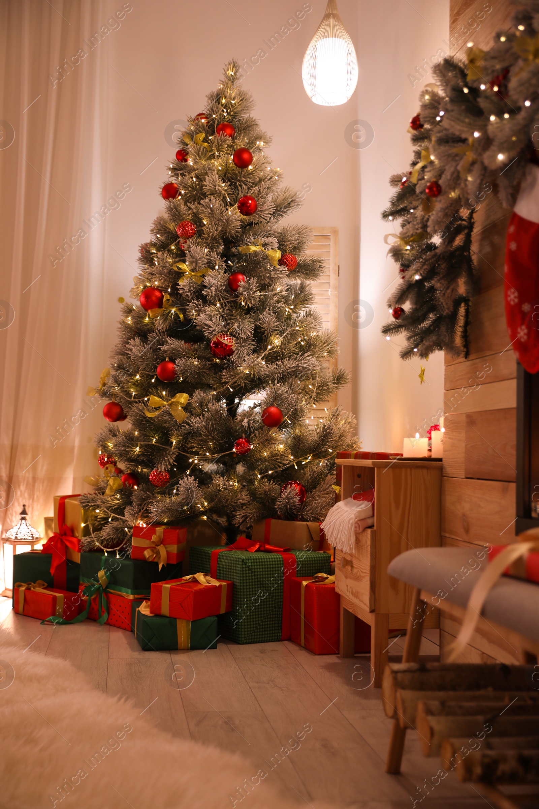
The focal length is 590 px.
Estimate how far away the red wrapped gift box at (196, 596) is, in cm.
198.2
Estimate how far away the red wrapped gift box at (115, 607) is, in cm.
224.4
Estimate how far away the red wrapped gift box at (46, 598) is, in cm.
235.4
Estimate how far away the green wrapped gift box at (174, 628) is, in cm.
197.9
